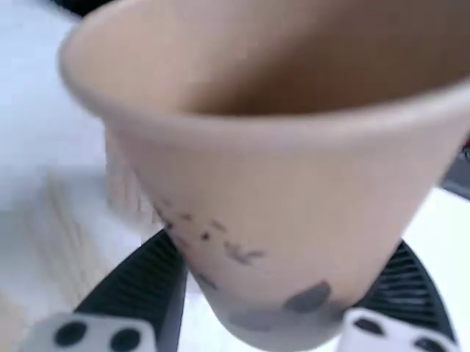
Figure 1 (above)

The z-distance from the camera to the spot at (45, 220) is 31.8 cm.
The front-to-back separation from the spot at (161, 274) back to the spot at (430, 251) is 31.5 cm.
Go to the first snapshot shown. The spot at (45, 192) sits 33.3 cm from the camera.
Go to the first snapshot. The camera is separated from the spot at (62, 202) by 33.1 cm.
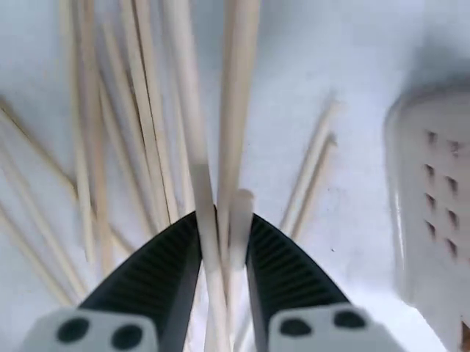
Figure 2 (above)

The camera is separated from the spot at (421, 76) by 17.3 cm.
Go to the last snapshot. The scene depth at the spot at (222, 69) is 16.3 cm.
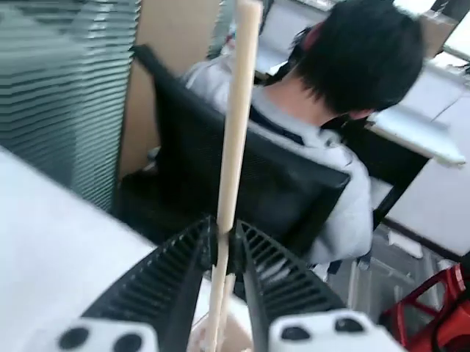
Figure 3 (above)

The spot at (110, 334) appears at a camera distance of 7.3 cm.
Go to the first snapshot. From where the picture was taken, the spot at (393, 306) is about 8.3 cm away.
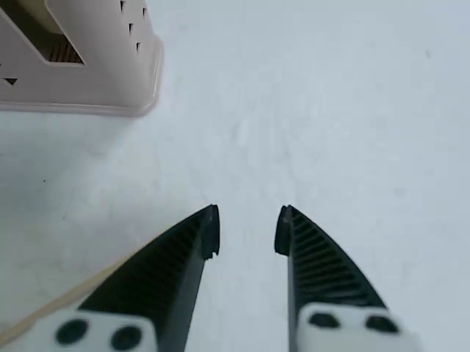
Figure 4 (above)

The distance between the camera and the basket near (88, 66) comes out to 19.0 cm.
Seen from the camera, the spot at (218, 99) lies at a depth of 24.6 cm.
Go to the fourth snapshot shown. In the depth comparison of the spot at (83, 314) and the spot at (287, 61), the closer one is the spot at (83, 314).
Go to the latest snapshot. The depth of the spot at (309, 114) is 24.3 cm.
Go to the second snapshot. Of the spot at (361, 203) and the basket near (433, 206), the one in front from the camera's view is the basket near (433, 206).
